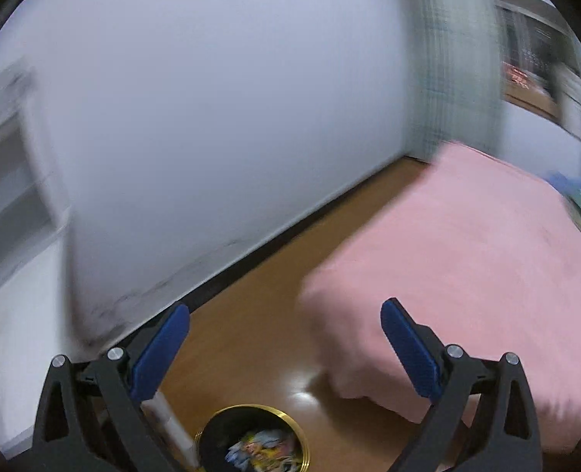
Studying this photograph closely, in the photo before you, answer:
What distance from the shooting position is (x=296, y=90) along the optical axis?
971mm

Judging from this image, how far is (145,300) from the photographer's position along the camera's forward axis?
815mm

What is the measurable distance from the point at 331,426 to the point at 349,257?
55.2cm

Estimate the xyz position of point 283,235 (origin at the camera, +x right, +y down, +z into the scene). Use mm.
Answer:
(-38, -5, 1336)

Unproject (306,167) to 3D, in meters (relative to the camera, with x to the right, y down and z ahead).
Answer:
(0.085, -0.370, 1.250)

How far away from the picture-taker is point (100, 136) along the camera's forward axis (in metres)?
0.463

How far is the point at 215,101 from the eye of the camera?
71.4cm

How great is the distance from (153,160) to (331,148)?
1.021 metres

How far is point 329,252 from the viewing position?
1.296 meters

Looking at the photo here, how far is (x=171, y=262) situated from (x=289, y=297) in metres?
0.537

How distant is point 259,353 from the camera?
0.826 m

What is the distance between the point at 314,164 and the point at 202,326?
3.322 ft

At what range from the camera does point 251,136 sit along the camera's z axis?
90.9 cm

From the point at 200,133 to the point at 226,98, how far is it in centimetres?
16.5

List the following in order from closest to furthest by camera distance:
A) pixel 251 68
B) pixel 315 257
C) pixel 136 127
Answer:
pixel 136 127 → pixel 251 68 → pixel 315 257

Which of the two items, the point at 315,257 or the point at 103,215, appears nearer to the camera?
the point at 103,215

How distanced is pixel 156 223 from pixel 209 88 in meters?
0.515

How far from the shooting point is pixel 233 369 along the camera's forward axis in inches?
30.31

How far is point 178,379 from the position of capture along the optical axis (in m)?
0.716

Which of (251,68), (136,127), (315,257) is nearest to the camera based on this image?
(136,127)

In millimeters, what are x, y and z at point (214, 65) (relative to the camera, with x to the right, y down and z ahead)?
(-256, -596, 636)

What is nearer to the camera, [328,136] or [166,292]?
[166,292]

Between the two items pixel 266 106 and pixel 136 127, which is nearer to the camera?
pixel 136 127
